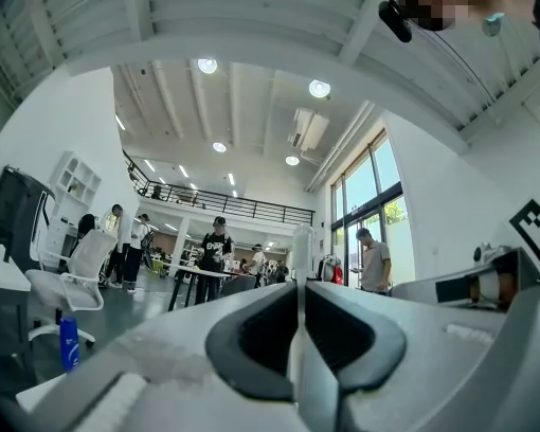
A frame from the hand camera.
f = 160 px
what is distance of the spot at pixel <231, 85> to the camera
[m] 4.00 m
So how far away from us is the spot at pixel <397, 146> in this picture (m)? 2.26 m
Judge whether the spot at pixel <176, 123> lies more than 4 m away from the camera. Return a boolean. true
